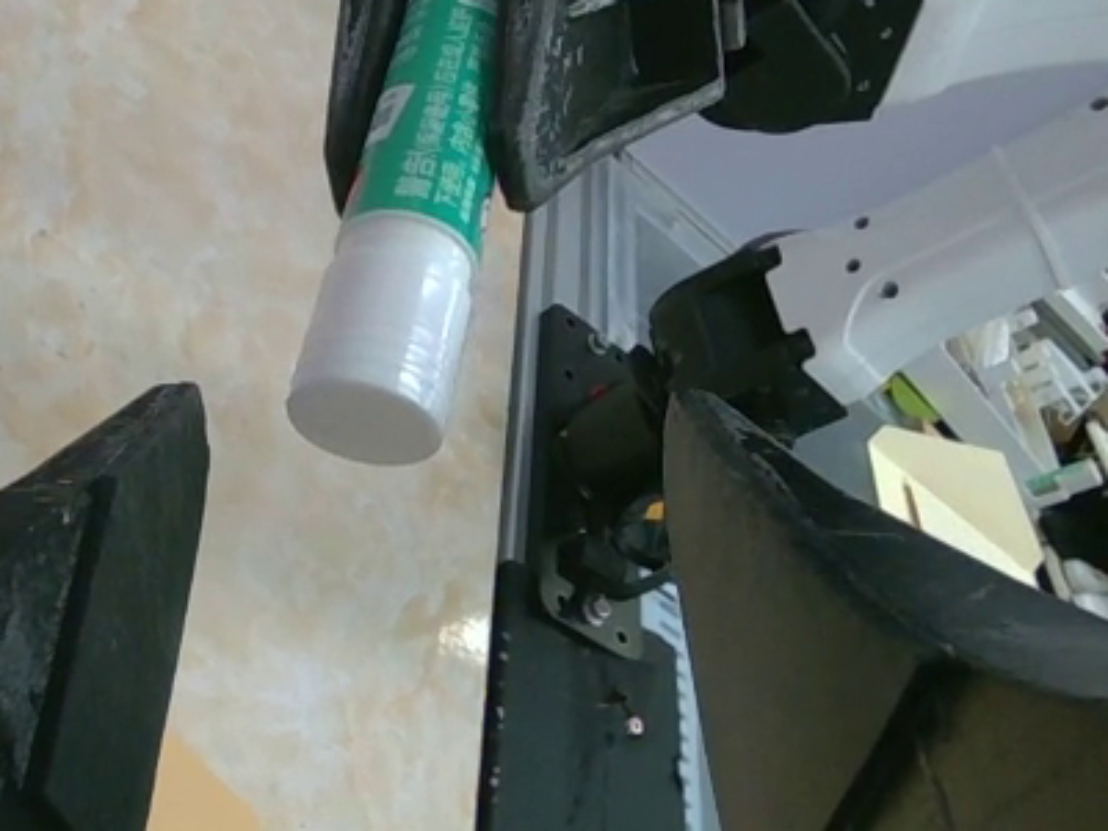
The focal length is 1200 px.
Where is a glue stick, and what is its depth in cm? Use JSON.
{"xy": [368, 404], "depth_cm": 14.1}
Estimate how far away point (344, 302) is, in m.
0.15
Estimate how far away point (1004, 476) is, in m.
0.97
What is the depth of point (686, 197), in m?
0.89
